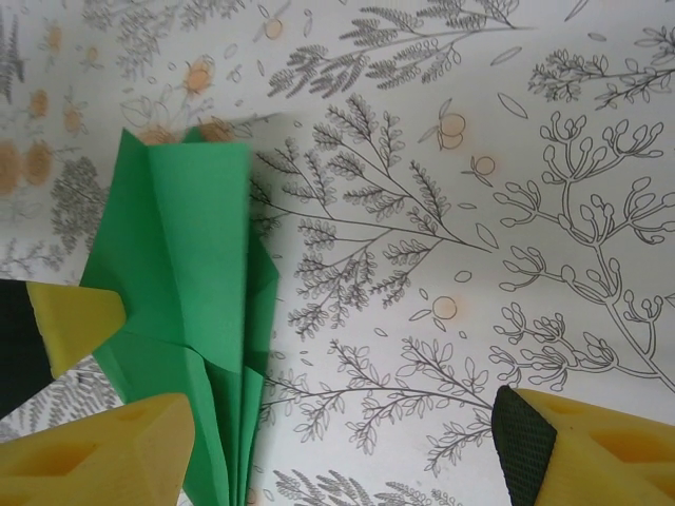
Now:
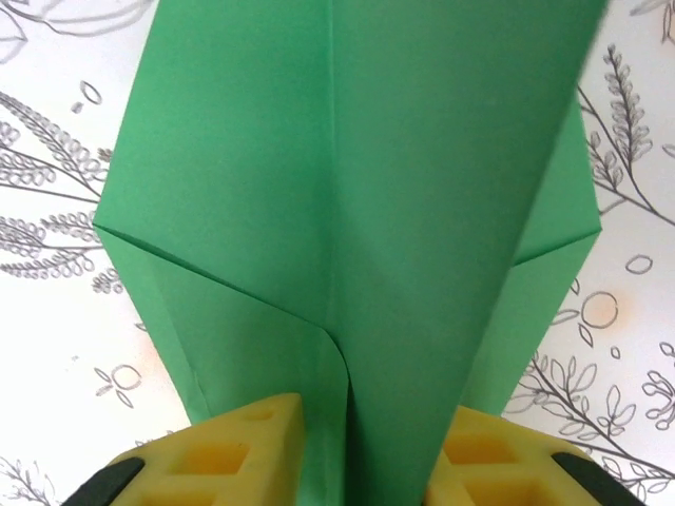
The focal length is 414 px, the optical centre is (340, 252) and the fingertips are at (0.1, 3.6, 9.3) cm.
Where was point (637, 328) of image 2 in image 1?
[474, 317]
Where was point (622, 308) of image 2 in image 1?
[459, 305]
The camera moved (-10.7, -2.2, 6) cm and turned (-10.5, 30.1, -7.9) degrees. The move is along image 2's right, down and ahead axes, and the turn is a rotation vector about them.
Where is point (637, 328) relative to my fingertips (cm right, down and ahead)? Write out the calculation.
In image 1: (474, 317)
Lens distortion: small
Corrected for the turn = (474, 317) rotated by (10.5, -30.1, 7.9) degrees = (246, 241)
Parallax in x = 246 - 637 = -391 px
Pixels from centre = 246 - 340 = -94 px
Depth = (focal length · move right - pixels from centre · move ahead) / parallax = (414 · (-10.7) - (-94) · 6) / (-391) = (-4429.8 - (-564)) / (-391) = -3865.8 / (-391) = 9.9 cm
Right of the camera = (x - centre x) · depth / focal length = (637 - 340) · 9.9 / 414 = 7.1 cm
Down from the camera = (y - centre y) · depth / focal length = (328 - 252) · 9.9 / 414 = 1.8 cm
Offset = (right, down, depth) - fingertips = (7.1, 1.8, 9.9) - (0.1, 3.6, 9.3) = (7.0, -1.8, 0.6) cm
Between the fingers? no
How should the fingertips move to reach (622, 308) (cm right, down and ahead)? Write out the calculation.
In image 1: (459, 305)
Lens distortion: small
Corrected for the turn = (459, 305) rotated by (10.5, -30.1, 7.9) degrees = (233, 228)
Parallax in x = 233 - 622 = -389 px
Pixels from centre = 233 - 340 = -107 px
Depth = (focal length · move right - pixels from centre · move ahead) / parallax = (414 · (-10.7) - (-107) · 6) / (-389) = (-4429.8 - (-642)) / (-389) = -3787.8 / (-389) = 9.7 cm
Right of the camera = (x - centre x) · depth / focal length = (622 - 340) · 9.7 / 414 = 6.6 cm
Down from the camera = (y - centre y) · depth / focal length = (308 - 252) · 9.7 / 414 = 1.3 cm
Offset = (right, down, depth) - fingertips = (6.6, 1.3, 9.7) - (0.1, 3.6, 9.3) = (6.5, -2.3, 0.4) cm
Between the fingers? no
